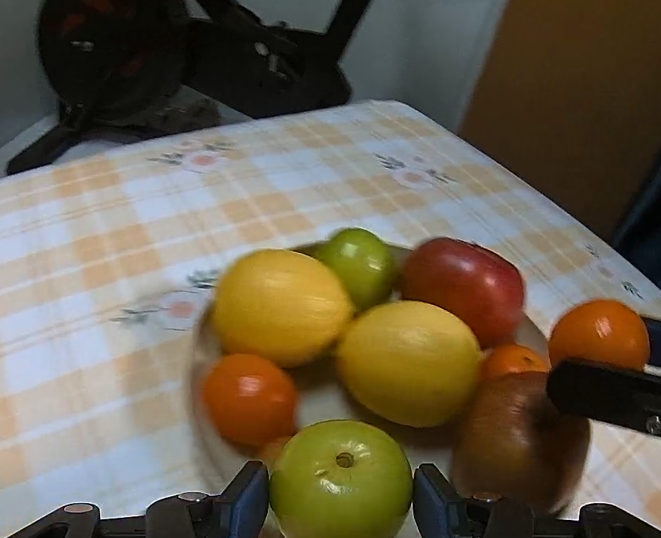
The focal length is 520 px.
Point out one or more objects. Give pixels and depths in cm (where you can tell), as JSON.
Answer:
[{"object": "green apple", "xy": [342, 493], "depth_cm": 13.4}, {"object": "checked tabletop", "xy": [1, 297], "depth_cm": 26.0}, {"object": "red apple", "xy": [464, 287], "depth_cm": 24.5}, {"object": "small green fruit", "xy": [360, 259], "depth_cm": 26.4}, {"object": "brownish apple", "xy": [516, 444], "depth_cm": 18.2}, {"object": "glass plate", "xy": [203, 367]}]

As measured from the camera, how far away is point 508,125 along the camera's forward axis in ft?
2.52

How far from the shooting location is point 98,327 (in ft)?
0.85

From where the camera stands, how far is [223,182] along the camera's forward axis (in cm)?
38.1

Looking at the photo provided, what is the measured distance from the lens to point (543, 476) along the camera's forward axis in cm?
17.5

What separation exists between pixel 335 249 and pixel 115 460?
147 millimetres

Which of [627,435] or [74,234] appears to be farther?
[74,234]

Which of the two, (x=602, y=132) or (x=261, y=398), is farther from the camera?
(x=602, y=132)

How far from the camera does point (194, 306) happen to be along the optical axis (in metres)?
0.28

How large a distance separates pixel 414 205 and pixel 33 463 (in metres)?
0.32

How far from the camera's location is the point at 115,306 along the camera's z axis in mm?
272

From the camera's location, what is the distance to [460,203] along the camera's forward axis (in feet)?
1.38

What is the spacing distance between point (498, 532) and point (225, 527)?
0.181 ft

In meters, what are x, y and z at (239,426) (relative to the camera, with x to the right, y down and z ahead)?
(-0.037, 0.063, 0.202)

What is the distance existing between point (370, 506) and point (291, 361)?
100 millimetres

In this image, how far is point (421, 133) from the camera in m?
0.52

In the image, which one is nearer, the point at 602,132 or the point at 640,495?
the point at 640,495

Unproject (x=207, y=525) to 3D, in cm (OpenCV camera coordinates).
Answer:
(-2.6, 5.2, 9.6)
